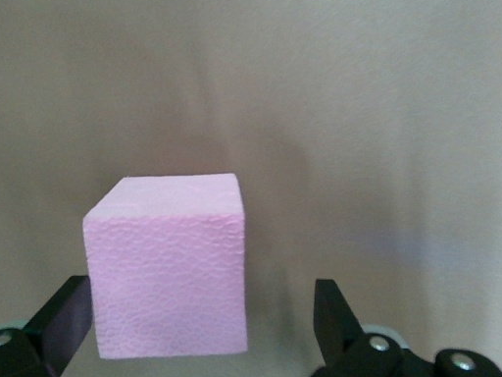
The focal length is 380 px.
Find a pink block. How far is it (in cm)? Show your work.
Pixel: (164, 236)
Endpoints: (89, 269), (244, 263)
Apparent size = sqrt((244 - 89)**2 + (269 - 263)**2) = 155 px
Physical size ~ 6.0 cm
Distance from the camera = focal length * physical size / apparent size = 380 * 6.0 / 155 = 14.7 cm
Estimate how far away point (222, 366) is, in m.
0.223
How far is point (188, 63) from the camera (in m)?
0.188
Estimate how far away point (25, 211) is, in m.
0.214
